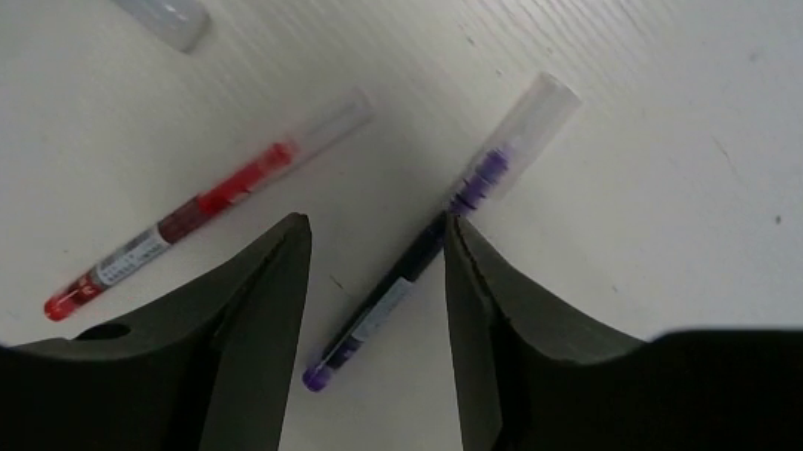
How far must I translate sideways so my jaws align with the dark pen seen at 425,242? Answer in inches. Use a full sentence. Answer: With respect to the gripper tips, the lateral displacement of the dark pen seen at 425,242 is 0.6 inches to the right.
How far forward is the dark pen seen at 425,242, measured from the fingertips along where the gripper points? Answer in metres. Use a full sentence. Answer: Ignoring sideways offset, the dark pen seen at 425,242 is ahead of the fingertips along the gripper's pointing direction by 0.023 metres.
